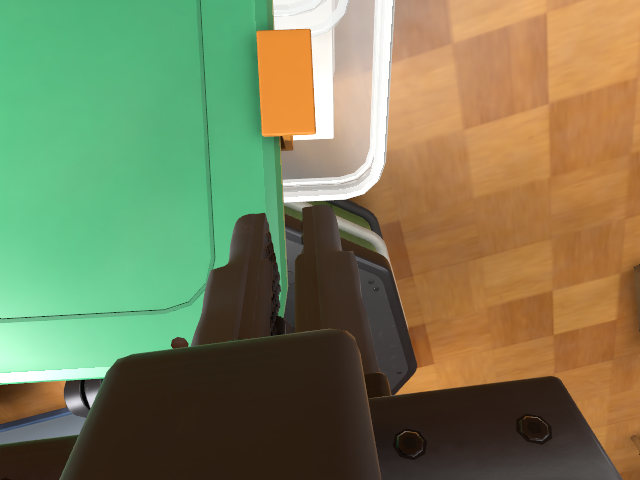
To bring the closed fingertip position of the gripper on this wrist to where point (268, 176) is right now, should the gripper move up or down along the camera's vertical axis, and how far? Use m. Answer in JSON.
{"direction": "up", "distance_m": 0.033}

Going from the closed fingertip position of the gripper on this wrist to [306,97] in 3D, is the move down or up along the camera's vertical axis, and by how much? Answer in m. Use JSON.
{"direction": "up", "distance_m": 0.069}

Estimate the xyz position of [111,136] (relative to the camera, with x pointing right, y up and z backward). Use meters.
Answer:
(-0.101, 0.050, -0.219)

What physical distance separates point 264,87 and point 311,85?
22 mm

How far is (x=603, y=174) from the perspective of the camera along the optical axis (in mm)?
834

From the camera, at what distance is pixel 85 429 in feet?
0.157

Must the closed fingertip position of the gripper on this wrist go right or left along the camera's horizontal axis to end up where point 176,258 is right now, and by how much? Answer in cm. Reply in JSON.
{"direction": "left", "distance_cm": 6.0}

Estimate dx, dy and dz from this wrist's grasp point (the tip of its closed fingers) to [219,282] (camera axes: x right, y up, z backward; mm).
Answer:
(-16, -10, 39)

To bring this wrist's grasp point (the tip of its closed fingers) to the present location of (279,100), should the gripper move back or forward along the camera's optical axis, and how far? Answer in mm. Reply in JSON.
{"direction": "forward", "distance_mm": 58}

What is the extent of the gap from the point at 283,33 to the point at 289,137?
48 mm

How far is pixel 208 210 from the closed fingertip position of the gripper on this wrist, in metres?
0.078

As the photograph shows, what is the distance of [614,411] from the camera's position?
1240mm

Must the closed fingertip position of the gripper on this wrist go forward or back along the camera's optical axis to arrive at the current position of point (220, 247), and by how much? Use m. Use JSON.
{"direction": "forward", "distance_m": 0.064}

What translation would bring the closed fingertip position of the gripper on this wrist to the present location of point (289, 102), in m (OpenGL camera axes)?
(-0.004, 0.067, -0.058)

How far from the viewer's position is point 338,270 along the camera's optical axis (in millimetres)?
117

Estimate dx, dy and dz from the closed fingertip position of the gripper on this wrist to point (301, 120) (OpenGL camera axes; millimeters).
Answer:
(1, 58, -58)

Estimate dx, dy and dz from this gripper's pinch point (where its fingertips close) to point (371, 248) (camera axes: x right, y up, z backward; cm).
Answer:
(8.7, -1.1, -51.9)

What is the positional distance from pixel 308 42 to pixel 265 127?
45mm

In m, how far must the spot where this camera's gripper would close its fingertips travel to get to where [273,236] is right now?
0.067

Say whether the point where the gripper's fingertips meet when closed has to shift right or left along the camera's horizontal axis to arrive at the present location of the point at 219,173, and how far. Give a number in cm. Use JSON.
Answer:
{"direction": "left", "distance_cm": 3.9}
